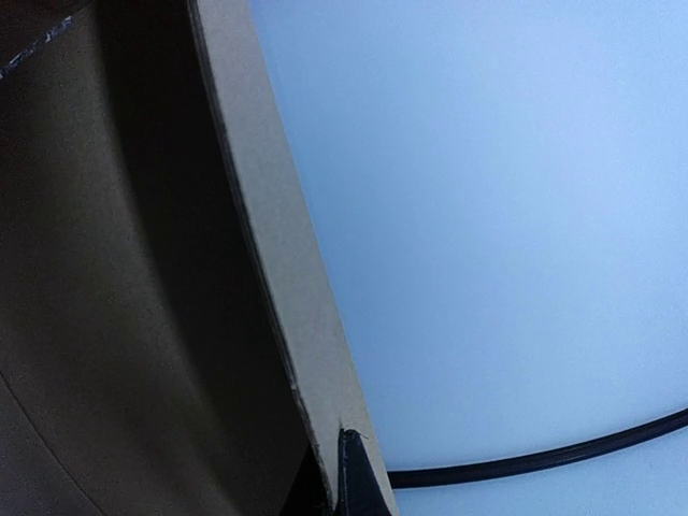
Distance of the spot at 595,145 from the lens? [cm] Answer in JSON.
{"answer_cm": 44.8}
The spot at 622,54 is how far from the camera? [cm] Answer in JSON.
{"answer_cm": 38.8}
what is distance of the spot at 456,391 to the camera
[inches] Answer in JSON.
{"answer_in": 24.4}
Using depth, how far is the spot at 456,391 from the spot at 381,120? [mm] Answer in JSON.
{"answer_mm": 483}
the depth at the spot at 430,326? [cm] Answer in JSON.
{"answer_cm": 59.2}
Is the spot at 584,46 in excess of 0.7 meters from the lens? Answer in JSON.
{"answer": false}
